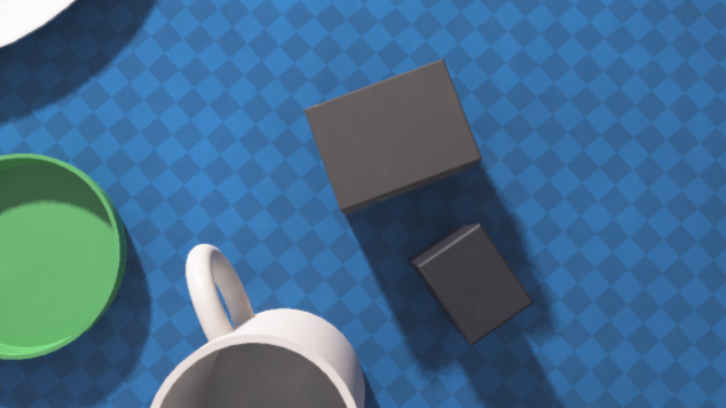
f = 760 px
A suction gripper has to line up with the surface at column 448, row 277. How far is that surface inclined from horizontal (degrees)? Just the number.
0
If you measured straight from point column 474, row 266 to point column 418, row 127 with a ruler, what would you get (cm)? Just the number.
6.7
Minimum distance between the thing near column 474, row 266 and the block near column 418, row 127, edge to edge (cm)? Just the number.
2.4
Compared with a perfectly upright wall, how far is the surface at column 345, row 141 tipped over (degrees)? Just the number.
90
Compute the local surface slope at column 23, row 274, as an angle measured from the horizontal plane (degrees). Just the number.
0
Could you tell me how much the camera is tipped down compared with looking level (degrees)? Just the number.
87
